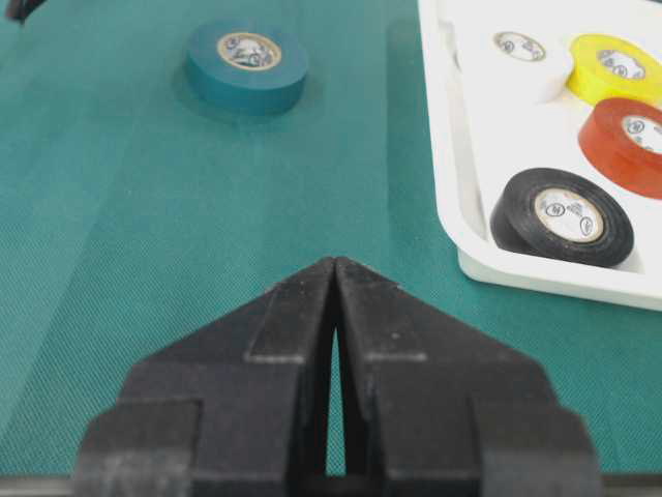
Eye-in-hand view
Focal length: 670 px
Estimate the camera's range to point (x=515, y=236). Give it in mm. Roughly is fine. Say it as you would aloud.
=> Three hundred thirty-six millimetres.
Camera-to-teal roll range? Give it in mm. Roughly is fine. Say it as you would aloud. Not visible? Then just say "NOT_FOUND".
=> Three hundred eighty-one millimetres.
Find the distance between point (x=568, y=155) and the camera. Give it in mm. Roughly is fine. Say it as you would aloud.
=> Four hundred twenty-nine millimetres.
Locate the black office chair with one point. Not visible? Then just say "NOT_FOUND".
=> NOT_FOUND
